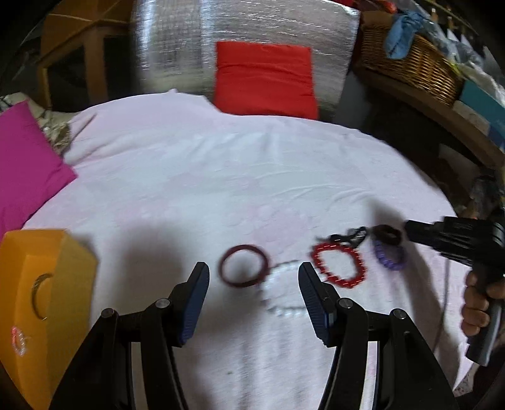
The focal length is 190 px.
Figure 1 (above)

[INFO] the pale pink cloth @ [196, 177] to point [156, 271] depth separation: 4.0 in.
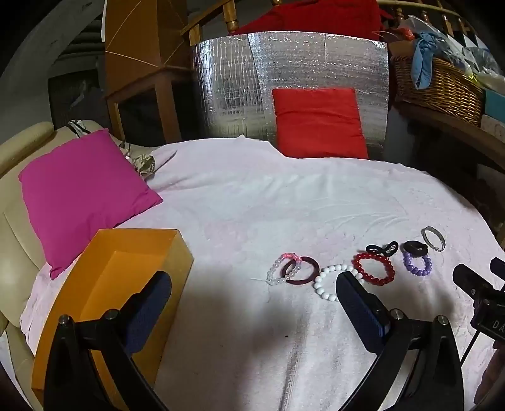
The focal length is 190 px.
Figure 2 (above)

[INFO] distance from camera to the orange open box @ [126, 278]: 10.3 in.
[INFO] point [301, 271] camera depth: 10.2 in.
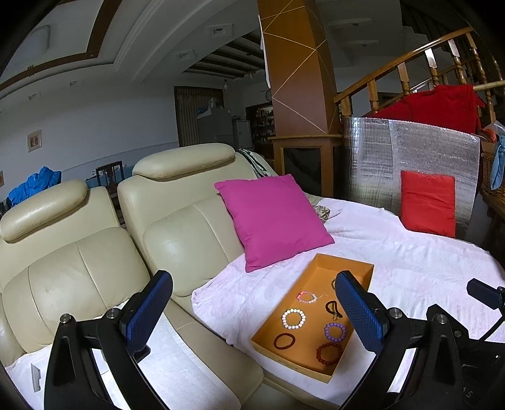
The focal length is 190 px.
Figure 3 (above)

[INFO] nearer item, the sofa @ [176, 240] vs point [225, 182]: The sofa @ [176, 240].
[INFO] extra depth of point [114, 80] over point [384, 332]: 93.5 in.
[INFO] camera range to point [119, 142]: 121.0 in.
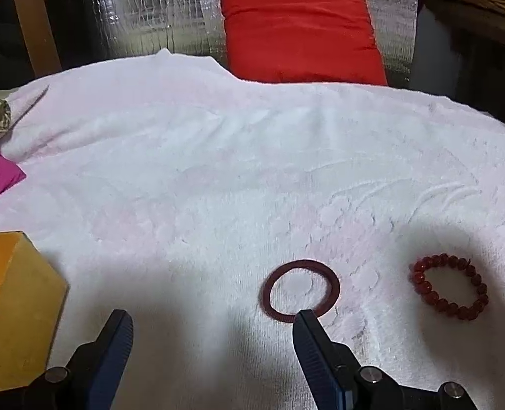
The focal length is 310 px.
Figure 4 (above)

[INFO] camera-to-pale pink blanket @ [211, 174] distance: 12.0 in.
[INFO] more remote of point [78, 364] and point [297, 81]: Point [297, 81].
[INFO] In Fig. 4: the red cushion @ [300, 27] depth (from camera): 25.7 in.
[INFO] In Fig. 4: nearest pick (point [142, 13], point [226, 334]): Point [226, 334].
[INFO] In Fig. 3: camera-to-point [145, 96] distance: 124.7 in.
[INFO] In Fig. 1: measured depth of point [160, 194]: 9.7 in.
